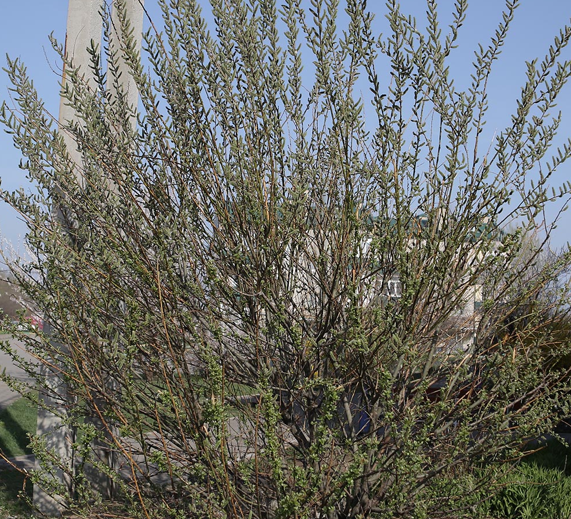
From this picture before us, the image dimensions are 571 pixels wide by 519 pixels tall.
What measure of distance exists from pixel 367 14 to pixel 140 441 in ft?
9.19

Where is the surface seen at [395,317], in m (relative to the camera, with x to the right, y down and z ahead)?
(0.63, 0.33, 4.76)

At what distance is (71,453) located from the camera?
6628 mm

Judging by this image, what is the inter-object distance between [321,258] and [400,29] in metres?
1.43

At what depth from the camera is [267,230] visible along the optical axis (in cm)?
483

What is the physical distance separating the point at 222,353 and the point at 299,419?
2.16ft

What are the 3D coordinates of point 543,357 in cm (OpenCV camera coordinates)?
(184, 70, 595)

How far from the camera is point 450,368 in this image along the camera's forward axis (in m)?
5.41

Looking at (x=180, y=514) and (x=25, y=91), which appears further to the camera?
(x=25, y=91)

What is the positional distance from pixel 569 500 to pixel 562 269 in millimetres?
3191

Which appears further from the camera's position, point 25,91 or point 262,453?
point 25,91

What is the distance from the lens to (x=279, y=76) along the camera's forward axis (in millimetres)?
4996

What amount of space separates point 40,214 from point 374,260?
228 cm

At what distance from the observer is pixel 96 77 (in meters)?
5.46

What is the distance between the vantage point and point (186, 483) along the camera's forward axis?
4737 mm

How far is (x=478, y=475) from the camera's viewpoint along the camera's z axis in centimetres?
596

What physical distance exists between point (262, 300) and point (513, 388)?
6.00 ft

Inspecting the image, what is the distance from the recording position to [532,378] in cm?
552

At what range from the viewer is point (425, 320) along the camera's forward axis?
5213 mm

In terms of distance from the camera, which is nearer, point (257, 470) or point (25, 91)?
point (257, 470)

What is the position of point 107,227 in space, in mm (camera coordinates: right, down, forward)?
(-1056, -193, 5006)
